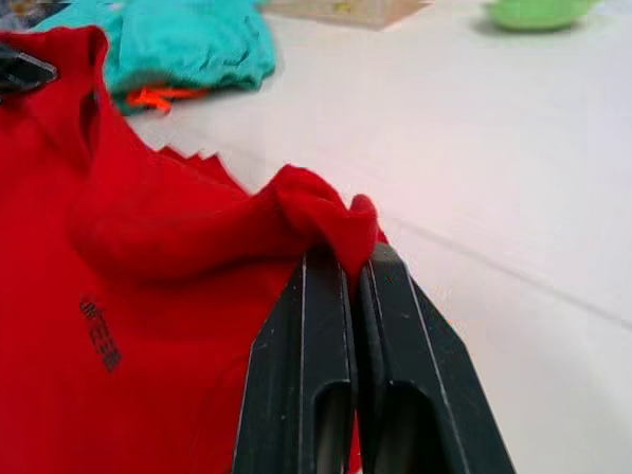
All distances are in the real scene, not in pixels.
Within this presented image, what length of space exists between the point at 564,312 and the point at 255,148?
240 millimetres

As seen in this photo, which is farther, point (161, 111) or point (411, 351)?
point (161, 111)

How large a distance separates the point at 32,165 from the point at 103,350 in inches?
5.75

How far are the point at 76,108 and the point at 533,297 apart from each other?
27.0 centimetres

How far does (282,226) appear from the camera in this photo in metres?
0.09

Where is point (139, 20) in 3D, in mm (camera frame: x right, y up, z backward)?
(-169, 207, -392)

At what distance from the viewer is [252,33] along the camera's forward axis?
17.68 inches

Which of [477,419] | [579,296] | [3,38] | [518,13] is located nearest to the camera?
[477,419]

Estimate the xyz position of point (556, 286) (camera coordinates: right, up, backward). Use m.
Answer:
(0.110, -0.022, -0.188)

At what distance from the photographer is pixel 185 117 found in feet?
1.32

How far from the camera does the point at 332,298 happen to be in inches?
2.68

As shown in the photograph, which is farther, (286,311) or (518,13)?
(518,13)

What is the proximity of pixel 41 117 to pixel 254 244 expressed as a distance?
228 mm

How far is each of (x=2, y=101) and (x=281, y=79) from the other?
0.25 m

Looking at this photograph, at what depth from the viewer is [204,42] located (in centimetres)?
41.2

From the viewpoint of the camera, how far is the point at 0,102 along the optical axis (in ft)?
0.89

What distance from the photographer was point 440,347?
0.205 ft

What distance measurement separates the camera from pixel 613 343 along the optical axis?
16.3 cm

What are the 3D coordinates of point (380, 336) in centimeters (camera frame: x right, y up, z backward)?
(1.0, -1.5, -6.3)

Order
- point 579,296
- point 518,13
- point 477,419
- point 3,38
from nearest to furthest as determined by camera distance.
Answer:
point 477,419 < point 579,296 < point 3,38 < point 518,13

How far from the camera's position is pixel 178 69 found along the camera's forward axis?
0.39m

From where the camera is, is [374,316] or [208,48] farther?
[208,48]

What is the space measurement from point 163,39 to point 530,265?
37.3cm
